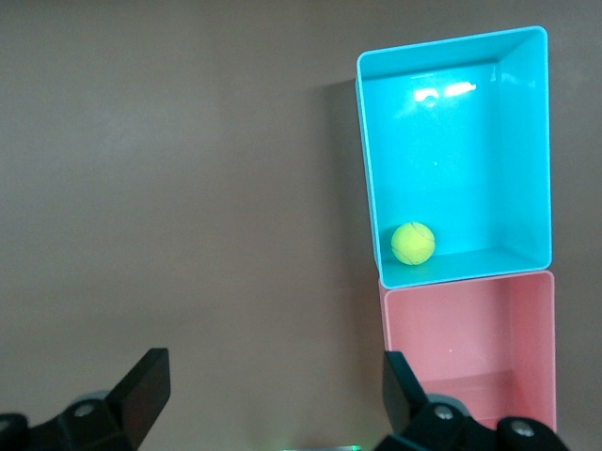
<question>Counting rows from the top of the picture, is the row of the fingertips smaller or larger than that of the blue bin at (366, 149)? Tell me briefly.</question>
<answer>The row number is larger for the fingertips.</answer>
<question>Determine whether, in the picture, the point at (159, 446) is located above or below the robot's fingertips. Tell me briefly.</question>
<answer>The point at (159, 446) appears below the robot's fingertips in the picture.</answer>
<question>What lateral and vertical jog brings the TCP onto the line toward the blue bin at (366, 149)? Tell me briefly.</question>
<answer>Move 100 millimetres right and 125 millimetres up to align with the blue bin at (366, 149).</answer>
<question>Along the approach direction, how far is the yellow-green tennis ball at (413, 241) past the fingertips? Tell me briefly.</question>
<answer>385 millimetres along the approach axis.</answer>
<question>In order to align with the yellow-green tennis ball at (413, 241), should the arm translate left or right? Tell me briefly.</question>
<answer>Should be right.</answer>
